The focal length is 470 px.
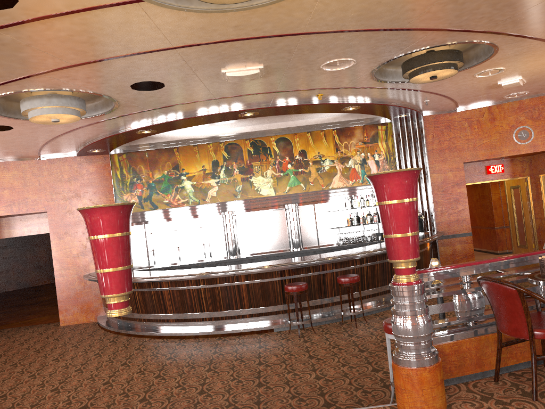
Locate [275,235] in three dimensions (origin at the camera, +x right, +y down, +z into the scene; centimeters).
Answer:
(7, 55, 1063)

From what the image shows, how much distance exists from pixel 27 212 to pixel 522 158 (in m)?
10.9

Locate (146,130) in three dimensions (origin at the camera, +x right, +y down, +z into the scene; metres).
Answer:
(-2.20, -1.41, 8.21)

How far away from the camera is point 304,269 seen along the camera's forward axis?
24.7ft

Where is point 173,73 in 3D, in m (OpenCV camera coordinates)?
(-1.17, -1.61, 5.54)

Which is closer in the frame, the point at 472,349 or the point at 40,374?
the point at 472,349

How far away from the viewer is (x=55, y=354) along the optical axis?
7607mm

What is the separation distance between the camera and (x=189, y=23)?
13.8 feet

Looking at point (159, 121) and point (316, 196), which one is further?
point (316, 196)

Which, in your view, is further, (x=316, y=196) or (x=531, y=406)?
(x=316, y=196)

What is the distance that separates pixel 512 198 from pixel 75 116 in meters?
9.90

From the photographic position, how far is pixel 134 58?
193 inches

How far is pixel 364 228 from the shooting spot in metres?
10.7

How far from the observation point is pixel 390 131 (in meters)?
10.5

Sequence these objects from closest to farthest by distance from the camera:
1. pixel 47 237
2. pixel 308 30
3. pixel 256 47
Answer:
pixel 308 30 → pixel 256 47 → pixel 47 237

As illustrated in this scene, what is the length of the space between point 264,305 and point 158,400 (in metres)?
2.76

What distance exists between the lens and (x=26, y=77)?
507cm

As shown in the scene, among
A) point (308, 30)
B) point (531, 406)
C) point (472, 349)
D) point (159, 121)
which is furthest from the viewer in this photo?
point (159, 121)

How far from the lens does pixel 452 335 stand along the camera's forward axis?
3574mm

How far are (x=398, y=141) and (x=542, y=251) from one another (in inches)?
268

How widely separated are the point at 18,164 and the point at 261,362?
708 cm

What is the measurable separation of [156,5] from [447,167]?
317 inches

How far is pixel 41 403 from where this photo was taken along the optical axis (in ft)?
17.6
